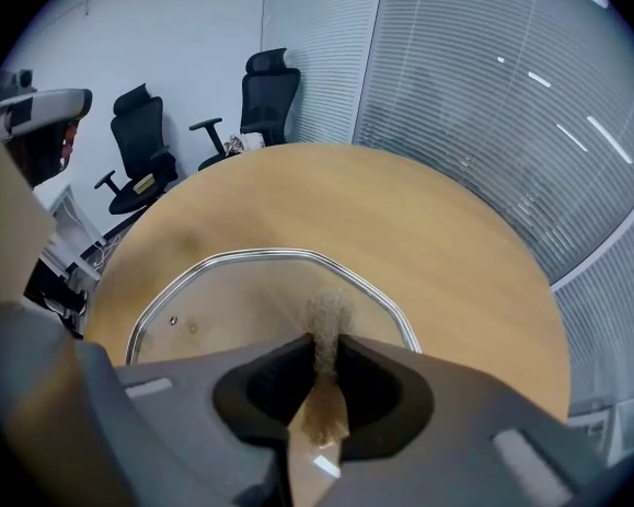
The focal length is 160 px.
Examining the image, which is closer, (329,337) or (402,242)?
(329,337)

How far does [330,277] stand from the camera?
190mm

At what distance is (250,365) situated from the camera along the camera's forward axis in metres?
0.06

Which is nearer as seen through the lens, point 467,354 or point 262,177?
point 467,354

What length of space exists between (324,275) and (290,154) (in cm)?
37.4

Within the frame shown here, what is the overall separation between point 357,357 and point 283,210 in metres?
0.23

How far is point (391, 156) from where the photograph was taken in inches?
19.58

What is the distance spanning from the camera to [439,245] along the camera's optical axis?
0.24 m

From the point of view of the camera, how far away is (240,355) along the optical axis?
7.0 centimetres

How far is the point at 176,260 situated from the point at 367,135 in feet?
2.92

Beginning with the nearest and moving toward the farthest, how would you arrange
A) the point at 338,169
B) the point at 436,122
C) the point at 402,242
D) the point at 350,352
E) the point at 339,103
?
the point at 350,352, the point at 402,242, the point at 338,169, the point at 436,122, the point at 339,103

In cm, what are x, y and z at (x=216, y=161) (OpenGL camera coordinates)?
(-73.7, 66.0, -102.0)

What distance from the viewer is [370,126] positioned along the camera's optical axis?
2.137 ft

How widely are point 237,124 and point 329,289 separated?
195.8 centimetres

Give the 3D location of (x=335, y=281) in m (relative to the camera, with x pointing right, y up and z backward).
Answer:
(0.021, -0.033, -0.187)

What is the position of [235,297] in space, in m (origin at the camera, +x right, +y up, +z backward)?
(-0.088, -0.047, -0.168)

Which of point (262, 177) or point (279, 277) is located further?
point (262, 177)

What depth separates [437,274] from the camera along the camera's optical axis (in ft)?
0.67

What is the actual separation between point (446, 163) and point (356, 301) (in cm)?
66.6

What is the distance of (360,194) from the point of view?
31.0 centimetres

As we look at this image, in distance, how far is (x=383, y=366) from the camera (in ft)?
0.20

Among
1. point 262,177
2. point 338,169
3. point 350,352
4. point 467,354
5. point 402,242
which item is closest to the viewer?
point 350,352

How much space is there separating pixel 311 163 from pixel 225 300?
36.0cm
